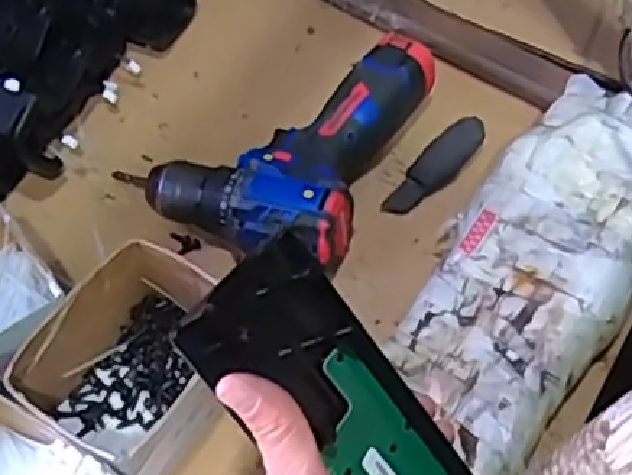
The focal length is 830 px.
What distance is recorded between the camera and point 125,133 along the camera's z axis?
0.657 metres

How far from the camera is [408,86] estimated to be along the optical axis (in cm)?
61.8

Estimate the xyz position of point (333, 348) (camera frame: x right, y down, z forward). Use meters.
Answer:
(0.007, 0.047, 0.353)

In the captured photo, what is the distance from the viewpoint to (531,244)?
53.9 cm

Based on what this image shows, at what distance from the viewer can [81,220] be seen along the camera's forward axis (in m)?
0.612

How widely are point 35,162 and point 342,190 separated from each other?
0.734ft

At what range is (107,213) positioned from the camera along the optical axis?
61.4 cm

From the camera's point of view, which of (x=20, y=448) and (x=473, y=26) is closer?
(x=20, y=448)

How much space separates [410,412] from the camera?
1.194 feet

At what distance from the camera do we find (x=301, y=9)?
2.436 ft

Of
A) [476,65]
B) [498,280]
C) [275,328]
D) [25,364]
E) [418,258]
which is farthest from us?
[476,65]

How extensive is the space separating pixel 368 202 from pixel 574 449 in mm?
335

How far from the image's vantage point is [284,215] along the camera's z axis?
54.9cm

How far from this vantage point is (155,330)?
1.768ft

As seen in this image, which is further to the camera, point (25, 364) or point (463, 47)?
point (463, 47)

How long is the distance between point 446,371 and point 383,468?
0.150 metres

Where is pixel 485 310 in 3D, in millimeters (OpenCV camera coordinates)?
(105, 45, 513)

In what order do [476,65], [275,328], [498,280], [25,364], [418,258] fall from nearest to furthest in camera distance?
[275,328], [25,364], [498,280], [418,258], [476,65]

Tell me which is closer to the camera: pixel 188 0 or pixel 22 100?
pixel 22 100

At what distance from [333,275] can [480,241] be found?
10.4cm

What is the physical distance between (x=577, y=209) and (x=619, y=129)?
79 mm

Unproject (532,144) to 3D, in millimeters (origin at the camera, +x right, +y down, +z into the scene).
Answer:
(155, -67, 592)

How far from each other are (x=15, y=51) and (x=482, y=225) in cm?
35.7
